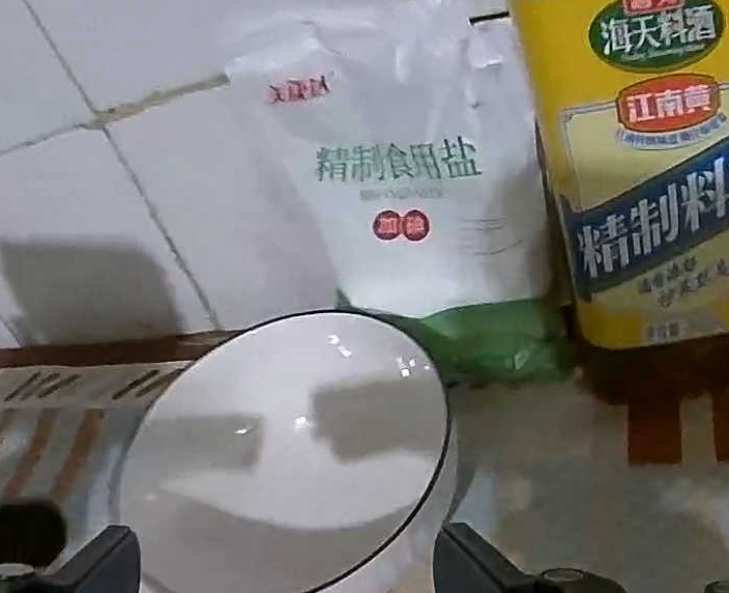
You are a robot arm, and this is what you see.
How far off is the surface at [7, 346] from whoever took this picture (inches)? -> 18.3 in.
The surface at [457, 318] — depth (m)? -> 0.283 m.
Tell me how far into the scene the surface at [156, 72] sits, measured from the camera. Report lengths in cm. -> 30.4 cm.
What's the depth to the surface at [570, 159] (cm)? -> 22.0 cm.
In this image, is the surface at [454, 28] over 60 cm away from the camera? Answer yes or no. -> No.
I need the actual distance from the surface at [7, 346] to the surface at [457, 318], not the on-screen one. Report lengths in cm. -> 32.3 cm.
